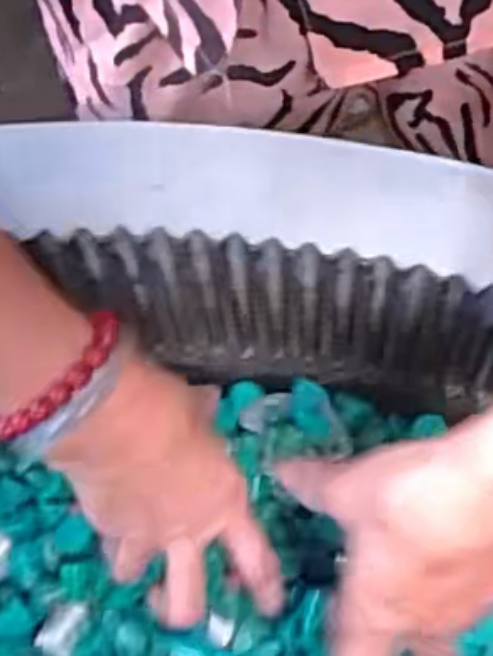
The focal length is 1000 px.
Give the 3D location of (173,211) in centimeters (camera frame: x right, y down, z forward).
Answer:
(-3.1, -5.0, 42.8)

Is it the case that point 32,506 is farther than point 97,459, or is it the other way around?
point 32,506

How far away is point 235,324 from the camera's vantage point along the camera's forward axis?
0.497 meters

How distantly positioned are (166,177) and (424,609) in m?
0.208

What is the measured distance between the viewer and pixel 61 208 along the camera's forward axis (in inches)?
16.99

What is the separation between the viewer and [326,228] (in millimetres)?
418

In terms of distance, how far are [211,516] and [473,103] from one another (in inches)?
9.56

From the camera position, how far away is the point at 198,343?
0.520 metres

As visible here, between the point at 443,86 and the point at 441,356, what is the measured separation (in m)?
0.137

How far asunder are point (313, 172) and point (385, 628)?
0.188 metres

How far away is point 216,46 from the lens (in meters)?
0.430

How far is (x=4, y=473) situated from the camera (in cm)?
52.8

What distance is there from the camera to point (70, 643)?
499 millimetres

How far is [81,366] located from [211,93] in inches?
7.31

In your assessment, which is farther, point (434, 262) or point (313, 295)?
point (313, 295)

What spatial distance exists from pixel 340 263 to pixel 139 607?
20.7cm

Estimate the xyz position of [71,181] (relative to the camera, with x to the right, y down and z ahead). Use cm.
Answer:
(-7.5, -6.4, 44.0)

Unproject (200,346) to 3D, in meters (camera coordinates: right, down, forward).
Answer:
(-0.023, 0.009, 0.523)

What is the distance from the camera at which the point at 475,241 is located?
1.344 feet

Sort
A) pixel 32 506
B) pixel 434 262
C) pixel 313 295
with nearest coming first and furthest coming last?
pixel 434 262 < pixel 313 295 < pixel 32 506

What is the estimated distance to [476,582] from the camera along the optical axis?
1.185 ft

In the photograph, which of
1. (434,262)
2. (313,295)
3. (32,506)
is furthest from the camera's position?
(32,506)
